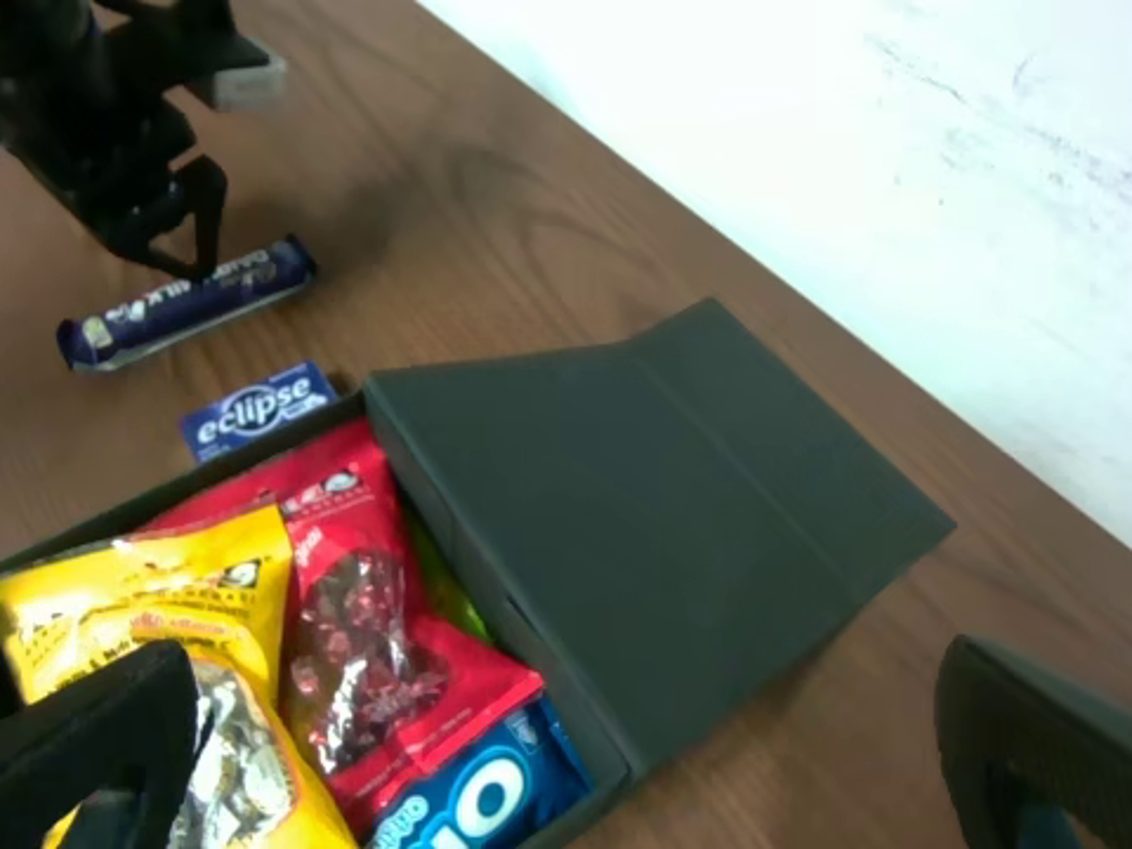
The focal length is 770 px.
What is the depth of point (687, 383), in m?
0.457
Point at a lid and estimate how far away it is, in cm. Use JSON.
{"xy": [689, 517], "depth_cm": 38.0}
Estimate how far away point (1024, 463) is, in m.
0.458
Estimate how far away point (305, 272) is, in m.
0.470
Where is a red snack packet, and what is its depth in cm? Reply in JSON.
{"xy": [397, 692], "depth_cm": 29.2}
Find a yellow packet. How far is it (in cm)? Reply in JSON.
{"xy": [192, 588], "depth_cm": 29.3}
